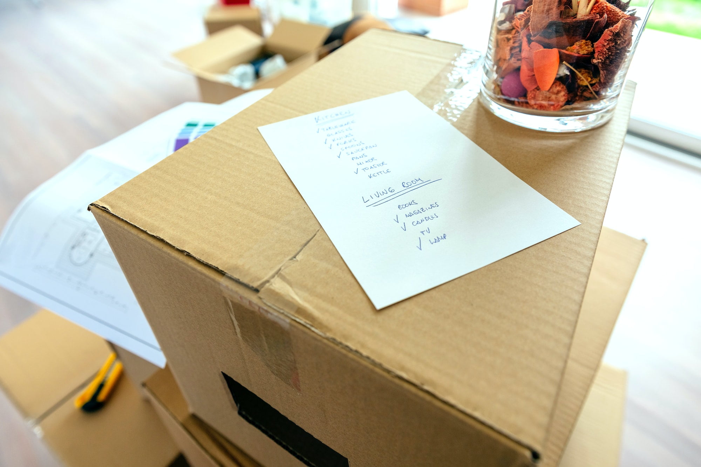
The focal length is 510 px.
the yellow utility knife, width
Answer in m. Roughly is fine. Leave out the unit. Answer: 0.03
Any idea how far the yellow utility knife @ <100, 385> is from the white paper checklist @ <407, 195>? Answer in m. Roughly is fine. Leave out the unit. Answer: 0.56
